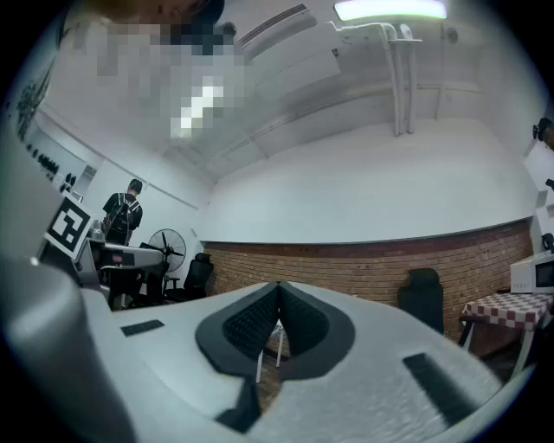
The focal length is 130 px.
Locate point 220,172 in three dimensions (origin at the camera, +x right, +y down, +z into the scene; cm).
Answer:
(-149.1, -115.7, 308.3)

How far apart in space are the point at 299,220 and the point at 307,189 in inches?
16.61

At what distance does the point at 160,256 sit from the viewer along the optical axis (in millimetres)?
1780

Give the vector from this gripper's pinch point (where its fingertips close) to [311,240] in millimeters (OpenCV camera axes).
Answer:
(352, 193, 1246)

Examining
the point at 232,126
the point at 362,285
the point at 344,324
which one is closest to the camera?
the point at 344,324

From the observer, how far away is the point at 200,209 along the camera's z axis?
288.7 centimetres

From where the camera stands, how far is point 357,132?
1.54 m

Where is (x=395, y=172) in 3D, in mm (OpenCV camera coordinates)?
(1264, -491, 1100)

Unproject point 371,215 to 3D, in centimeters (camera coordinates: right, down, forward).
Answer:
(90.2, -2.7, 111.2)

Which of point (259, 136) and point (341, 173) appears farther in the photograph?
point (259, 136)

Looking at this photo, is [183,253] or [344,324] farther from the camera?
[183,253]

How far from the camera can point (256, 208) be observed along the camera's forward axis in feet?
6.60

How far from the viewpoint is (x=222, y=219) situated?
95.62 inches

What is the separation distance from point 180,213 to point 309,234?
272.9cm

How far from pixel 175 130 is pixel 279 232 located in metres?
2.87

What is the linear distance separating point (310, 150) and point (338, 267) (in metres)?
1.70

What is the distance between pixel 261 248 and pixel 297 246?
21.59 inches

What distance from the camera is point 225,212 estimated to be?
2.46 m

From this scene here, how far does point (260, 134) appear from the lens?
6.588 ft

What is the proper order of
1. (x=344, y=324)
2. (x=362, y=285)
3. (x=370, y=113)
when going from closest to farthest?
(x=344, y=324) → (x=362, y=285) → (x=370, y=113)

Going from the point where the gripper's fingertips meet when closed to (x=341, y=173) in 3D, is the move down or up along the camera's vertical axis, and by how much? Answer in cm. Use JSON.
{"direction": "up", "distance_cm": 59.4}

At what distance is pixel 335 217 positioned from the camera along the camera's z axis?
1.31 m

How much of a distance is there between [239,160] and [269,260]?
218.1 cm

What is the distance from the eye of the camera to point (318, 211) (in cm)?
143.4

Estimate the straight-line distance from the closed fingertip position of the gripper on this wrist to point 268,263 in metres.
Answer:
1.67

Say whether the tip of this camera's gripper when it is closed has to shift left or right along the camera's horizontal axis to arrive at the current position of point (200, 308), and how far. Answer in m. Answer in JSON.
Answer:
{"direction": "left", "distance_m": 0.040}
